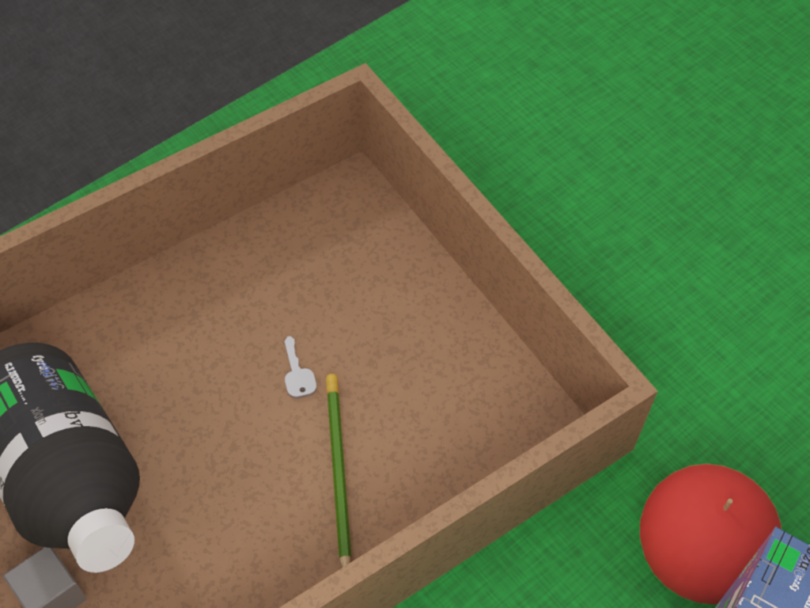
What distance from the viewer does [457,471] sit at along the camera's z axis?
697 mm

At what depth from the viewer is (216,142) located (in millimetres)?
740

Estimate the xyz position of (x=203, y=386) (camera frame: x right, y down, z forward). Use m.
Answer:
(-0.126, 0.052, 0.725)

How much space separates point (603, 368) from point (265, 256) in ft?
0.813

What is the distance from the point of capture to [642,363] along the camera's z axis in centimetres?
74.2

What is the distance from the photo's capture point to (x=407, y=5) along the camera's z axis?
916 mm

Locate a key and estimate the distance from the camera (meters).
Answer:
(298, 375), 0.727 meters

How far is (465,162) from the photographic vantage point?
830mm

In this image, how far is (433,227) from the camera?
78.5 cm

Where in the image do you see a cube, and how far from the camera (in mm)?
(44, 582), 626 mm

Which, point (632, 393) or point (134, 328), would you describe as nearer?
point (632, 393)

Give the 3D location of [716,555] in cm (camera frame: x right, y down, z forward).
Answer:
(16.3, 13.2, 60.7)

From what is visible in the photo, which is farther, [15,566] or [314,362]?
[314,362]

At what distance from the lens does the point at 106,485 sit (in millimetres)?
597

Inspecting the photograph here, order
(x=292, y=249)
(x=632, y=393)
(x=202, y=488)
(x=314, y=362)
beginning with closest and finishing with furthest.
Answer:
(x=632, y=393) < (x=202, y=488) < (x=314, y=362) < (x=292, y=249)

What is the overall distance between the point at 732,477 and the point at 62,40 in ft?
4.643

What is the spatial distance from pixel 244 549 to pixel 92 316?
19.3 cm

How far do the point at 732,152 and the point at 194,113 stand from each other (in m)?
1.016

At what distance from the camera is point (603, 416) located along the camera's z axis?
25.09 inches
